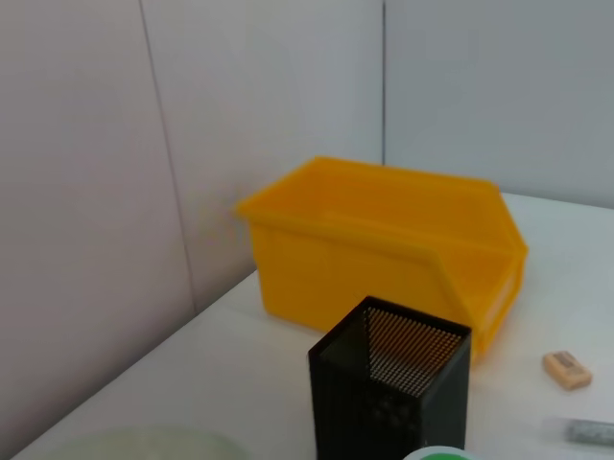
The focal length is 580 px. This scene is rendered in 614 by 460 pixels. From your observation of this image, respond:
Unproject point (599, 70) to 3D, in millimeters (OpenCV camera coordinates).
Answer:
(347, -189, 686)

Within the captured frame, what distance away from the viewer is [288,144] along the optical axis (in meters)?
0.669

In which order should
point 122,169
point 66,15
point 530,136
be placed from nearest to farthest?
point 66,15
point 122,169
point 530,136

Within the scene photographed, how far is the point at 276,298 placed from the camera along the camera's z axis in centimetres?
54.6

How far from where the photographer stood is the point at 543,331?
20.53 inches

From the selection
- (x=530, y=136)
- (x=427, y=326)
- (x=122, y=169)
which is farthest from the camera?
(x=530, y=136)

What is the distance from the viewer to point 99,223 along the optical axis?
48.2 cm

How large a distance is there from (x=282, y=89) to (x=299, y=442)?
0.376 metres

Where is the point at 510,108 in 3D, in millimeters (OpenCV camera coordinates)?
(268, -158, 752)

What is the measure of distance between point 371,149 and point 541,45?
0.825 ft

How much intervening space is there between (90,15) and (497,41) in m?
0.499

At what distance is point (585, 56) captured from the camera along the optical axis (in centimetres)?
68.6

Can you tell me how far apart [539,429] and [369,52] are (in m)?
0.525

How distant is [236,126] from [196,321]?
19.9 centimetres

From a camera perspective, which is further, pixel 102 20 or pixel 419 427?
pixel 102 20

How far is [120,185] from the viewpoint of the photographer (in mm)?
490

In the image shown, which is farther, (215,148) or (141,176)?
(215,148)

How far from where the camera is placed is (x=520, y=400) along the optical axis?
0.448 meters

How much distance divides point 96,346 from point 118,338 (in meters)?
0.023

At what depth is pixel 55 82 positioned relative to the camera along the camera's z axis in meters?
0.424

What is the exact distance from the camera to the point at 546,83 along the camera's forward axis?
0.719 m

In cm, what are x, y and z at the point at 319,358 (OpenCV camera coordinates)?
(1.1, 7.3, 33.5)

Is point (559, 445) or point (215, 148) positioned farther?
point (215, 148)
